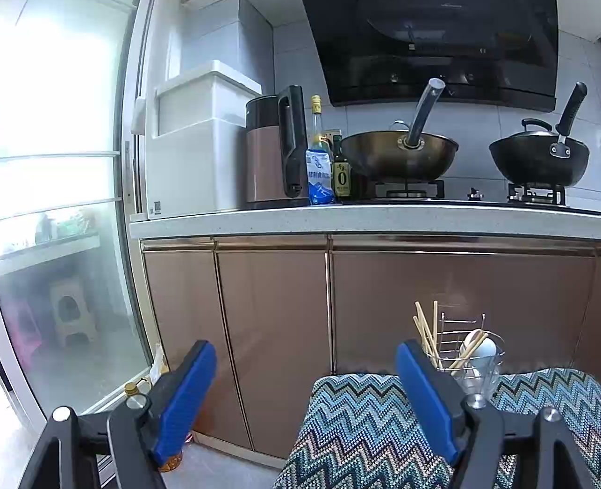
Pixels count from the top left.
<question>Tell me whether the surface at (327, 66) is closer to the camera than the surface at (176, 87). Yes or no?</question>
<answer>no</answer>
<question>Let me know the depth of the surface at (82, 402).</question>
<answer>around 66.2 cm</answer>
<question>How far back from the lens is the surface at (389, 220)?</question>
<answer>around 48.5 cm</answer>
<question>Would you say the surface at (143, 353) or the surface at (158, 233) is farther from the camera?</question>
<answer>the surface at (143, 353)</answer>
<question>What's the depth to the surface at (323, 96)?</question>
<answer>around 105.0 cm</answer>
